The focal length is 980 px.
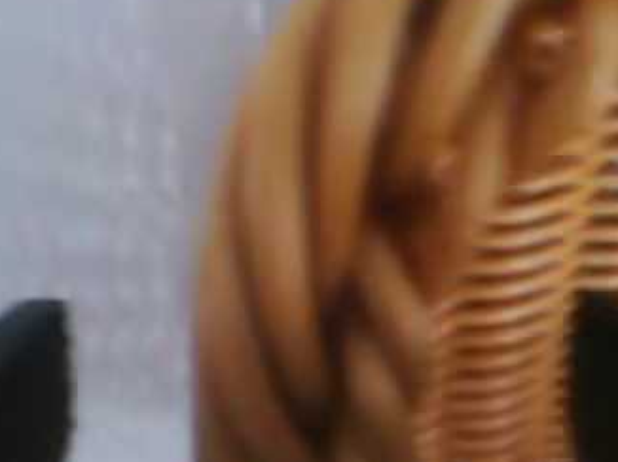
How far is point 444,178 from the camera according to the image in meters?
0.152

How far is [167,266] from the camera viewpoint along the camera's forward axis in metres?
0.156

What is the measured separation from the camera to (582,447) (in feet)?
0.400

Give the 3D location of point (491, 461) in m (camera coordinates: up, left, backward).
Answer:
(-0.044, -0.035, -0.192)

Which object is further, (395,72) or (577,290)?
(577,290)

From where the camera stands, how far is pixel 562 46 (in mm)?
142

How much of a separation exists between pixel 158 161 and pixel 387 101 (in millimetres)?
35

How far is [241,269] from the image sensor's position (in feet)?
0.516

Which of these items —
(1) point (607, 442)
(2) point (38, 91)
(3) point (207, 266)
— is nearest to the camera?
(1) point (607, 442)

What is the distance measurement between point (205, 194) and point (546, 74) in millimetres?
55

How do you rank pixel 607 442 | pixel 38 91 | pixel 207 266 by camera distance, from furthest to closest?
pixel 207 266, pixel 38 91, pixel 607 442

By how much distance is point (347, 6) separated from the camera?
0.448ft

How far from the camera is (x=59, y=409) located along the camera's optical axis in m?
0.121

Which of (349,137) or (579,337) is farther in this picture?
(349,137)

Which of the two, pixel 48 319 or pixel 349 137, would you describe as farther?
pixel 349 137

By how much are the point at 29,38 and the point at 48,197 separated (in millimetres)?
25

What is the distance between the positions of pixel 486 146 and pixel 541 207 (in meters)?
0.019

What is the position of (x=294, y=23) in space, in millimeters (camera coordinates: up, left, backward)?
(30, 2, -142)

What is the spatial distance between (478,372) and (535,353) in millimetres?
11

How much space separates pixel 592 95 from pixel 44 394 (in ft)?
0.293

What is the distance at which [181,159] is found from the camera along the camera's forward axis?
14.7cm

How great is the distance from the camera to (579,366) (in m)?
0.123

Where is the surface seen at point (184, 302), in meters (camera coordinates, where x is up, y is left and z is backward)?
(-0.011, 0.020, -0.161)
